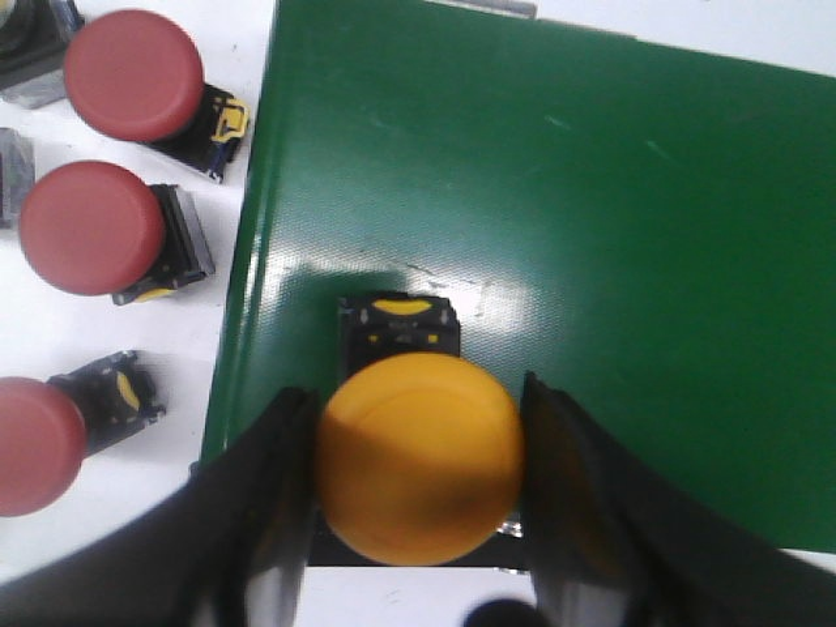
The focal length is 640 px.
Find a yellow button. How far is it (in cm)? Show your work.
Pixel: (419, 438)
Edges: (419, 353), (419, 564)
Size in pixels = 564 − 353 = 211 px
Actual size ≈ 3.8 cm
Depth = focal length × actual size / size in pixels = 640 × 3.8 / 211 = 11.5 cm
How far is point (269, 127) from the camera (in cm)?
19.2
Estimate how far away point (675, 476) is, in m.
0.198
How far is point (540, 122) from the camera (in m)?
0.197
